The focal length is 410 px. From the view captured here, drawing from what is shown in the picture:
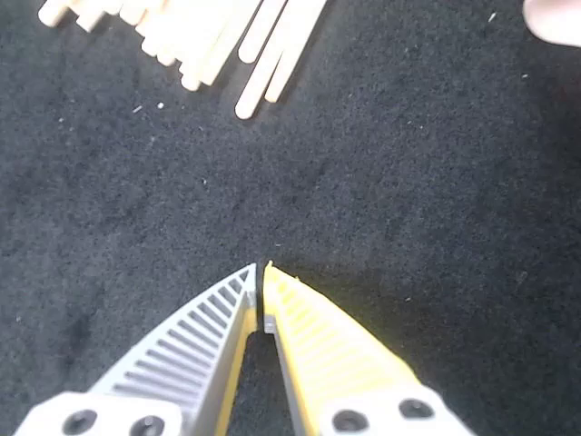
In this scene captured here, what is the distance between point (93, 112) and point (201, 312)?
7.9 centimetres

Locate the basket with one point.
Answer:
[556, 18]

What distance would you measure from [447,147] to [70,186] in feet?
0.41

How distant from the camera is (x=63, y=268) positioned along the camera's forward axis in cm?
13.5

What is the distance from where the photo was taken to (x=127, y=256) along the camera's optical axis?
13.5cm

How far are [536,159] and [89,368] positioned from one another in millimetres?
159

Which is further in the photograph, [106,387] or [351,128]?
[351,128]

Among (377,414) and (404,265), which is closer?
(377,414)

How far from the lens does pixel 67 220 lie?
136 mm

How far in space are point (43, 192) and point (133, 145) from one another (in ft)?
0.11

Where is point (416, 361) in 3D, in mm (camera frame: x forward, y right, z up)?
(131, 43, -47)

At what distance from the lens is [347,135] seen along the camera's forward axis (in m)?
0.14

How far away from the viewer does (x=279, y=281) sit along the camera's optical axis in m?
0.12

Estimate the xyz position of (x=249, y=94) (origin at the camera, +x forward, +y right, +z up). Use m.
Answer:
(0.134, -0.010, 0.038)

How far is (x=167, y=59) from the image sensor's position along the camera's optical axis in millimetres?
135

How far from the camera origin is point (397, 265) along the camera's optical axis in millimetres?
133

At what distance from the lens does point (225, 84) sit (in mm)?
137

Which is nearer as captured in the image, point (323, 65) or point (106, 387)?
point (106, 387)
